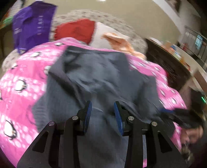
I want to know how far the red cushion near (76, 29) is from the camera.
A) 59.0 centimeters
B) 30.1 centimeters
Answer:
A)
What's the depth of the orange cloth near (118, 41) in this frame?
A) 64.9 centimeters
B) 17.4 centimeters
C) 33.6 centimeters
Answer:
A)
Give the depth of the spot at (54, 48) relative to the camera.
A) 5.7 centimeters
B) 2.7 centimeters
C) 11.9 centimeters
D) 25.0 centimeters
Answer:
D)
